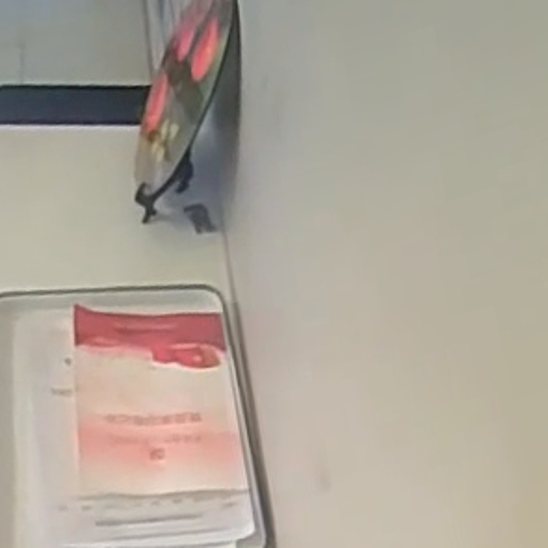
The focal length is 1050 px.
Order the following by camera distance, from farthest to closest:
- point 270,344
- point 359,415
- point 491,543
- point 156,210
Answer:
point 156,210
point 270,344
point 359,415
point 491,543

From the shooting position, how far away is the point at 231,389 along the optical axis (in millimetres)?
1180

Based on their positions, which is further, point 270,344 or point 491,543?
point 270,344

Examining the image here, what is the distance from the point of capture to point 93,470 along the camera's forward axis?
108.1 centimetres

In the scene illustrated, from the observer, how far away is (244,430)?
1143mm

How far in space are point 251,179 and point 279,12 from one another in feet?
0.64

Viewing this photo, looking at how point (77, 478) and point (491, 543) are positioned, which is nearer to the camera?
point (491, 543)

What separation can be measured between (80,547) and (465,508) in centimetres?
37.4

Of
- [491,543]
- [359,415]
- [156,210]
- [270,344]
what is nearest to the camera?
[491,543]

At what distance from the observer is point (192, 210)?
1.41 meters

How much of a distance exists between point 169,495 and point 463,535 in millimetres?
314

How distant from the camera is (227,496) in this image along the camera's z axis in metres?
1.08

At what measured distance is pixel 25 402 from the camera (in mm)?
1131

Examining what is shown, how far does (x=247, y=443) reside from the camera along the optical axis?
1.13 meters

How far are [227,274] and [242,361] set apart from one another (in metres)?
0.14

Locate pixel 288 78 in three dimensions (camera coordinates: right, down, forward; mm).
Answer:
(14, -205, 1132)

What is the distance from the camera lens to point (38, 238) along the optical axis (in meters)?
1.45

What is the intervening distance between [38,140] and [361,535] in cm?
81.5

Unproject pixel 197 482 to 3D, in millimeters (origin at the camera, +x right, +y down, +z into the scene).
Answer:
(-80, 218, 1088)

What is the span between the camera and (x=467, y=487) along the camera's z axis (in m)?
0.94

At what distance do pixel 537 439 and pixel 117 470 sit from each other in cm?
43.4

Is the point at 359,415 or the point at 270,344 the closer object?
the point at 359,415

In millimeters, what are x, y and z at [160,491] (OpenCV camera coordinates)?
(-118, 226, 1077)
